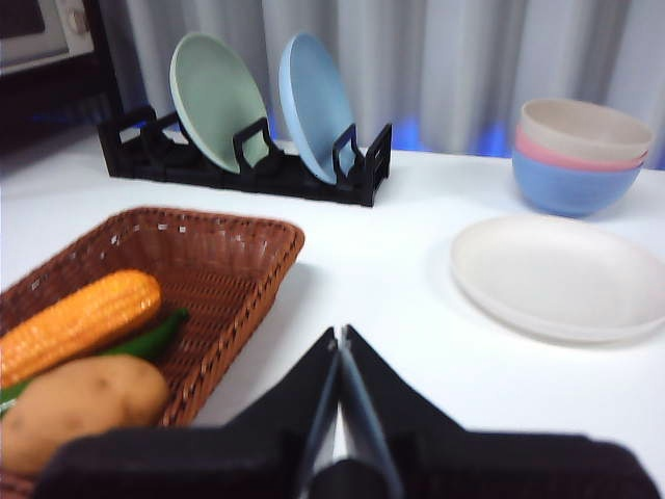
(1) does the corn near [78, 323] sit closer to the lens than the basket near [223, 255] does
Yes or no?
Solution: yes
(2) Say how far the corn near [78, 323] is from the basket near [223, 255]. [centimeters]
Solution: roughly 15.0 cm
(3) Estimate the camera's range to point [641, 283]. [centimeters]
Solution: roughly 44.5 cm
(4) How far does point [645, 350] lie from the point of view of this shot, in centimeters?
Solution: roughly 38.5 cm
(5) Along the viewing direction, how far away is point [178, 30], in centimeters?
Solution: roughly 80.6 cm
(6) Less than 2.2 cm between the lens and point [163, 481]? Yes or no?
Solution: no
